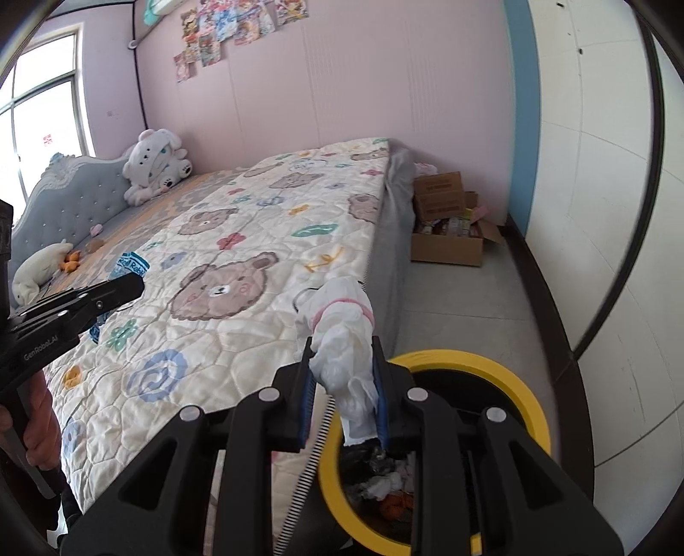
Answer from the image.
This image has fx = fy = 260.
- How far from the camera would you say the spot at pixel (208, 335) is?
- Around 0.37 m.
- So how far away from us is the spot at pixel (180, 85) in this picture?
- Around 1.43 m.
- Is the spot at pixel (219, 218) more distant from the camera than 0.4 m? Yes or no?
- Yes.
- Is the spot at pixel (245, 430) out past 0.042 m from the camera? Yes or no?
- Yes.
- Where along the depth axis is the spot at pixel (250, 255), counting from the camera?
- Around 0.56 m.
